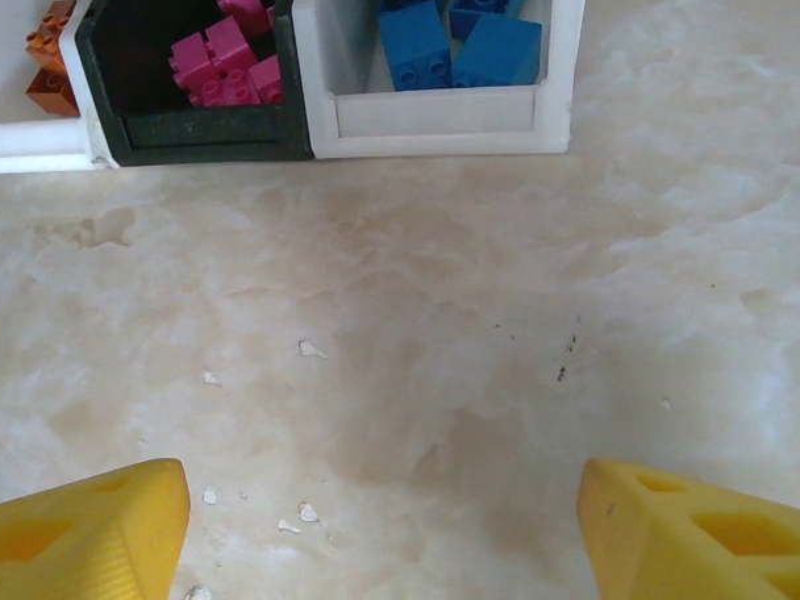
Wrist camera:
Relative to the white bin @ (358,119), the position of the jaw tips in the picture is lower.
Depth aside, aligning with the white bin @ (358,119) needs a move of 10 millimetres to the left and 39 millimetres up.
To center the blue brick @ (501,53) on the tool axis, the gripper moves 59 millimetres to the right and 67 millimetres up.
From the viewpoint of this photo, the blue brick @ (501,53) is 249 millimetres away.
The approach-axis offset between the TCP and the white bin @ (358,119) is 186 millimetres.
